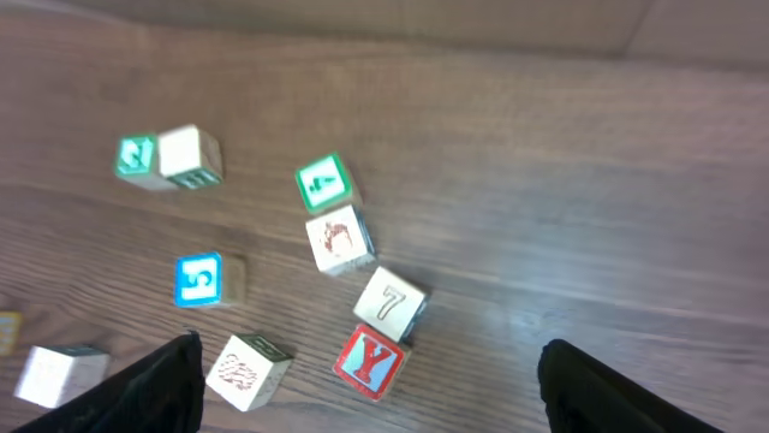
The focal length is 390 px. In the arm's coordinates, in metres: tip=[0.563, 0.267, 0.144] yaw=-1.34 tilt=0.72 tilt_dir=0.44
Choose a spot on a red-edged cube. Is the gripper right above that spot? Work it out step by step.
Red-edged cube: at (373, 359)
Spot straight below the gripper: (424, 339)
Error right in the image ~ -0.025 m
Error up in the image ~ -0.009 m
Image right, in the arm's axes = (cos(yaw), sin(yaw)) = (cos(-1.34), sin(-1.34)) = (0.229, -0.973)
Image up, in the arm's axes = (-sin(yaw), cos(yaw)) = (0.973, 0.229)
Move = error right * image right + error up * image up = -0.025 * (0.229, -0.973) + (-0.009) * (0.973, 0.229) = (-0.014, 0.022) m
New position = tip + move = (0.563, 0.267) + (-0.014, 0.022) = (0.549, 0.289) m
Distance to move = sqrt((-0.014)**2 + 0.022**2) = 0.026 m
Lined up (within 0.02 m)? 0.026 >= 0.02, so no
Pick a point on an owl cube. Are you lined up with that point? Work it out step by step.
Owl cube: at (209, 284)
Spot straight below the gripper: (424, 339)
Error right in the image ~ -0.126 m
Error up in the image ~ 0.031 m
Image right, in the arm's axes = (cos(yaw), sin(yaw)) = (cos(-1.34), sin(-1.34)) = (0.229, -0.973)
Image up, in the arm's axes = (-sin(yaw), cos(yaw)) = (0.973, 0.229)
Move = error right * image right + error up * image up = -0.126 * (0.229, -0.973) + 0.031 * (0.973, 0.229) = (0.001, 0.130) m
New position = tip + move = (0.563, 0.267) + (0.001, 0.130) = (0.564, 0.397) m
Distance to move = sqrt(0.001**2 + 0.130**2) = 0.130 m
Lined up (within 0.02 m)? 0.130 >= 0.02, so no
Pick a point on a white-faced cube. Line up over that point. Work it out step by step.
White-faced cube: at (252, 365)
Spot straight below the gripper: (424, 339)
Error right in the image ~ -0.094 m
Error up in the image ~ -0.014 m
Image right, in the arm's axes = (cos(yaw), sin(yaw)) = (cos(-1.34), sin(-1.34)) = (0.229, -0.973)
Image up, in the arm's axes = (-sin(yaw), cos(yaw)) = (0.973, 0.229)
Move = error right * image right + error up * image up = -0.094 * (0.229, -0.973) + (-0.014) * (0.973, 0.229) = (-0.035, 0.088) m
New position = tip + move = (0.563, 0.267) + (-0.035, 0.088) = (0.528, 0.355) m
Distance to move = sqrt((-0.035)**2 + 0.088**2) = 0.095 m
Lined up before the move (within 0.02 m)? 0.095 >= 0.02, so no
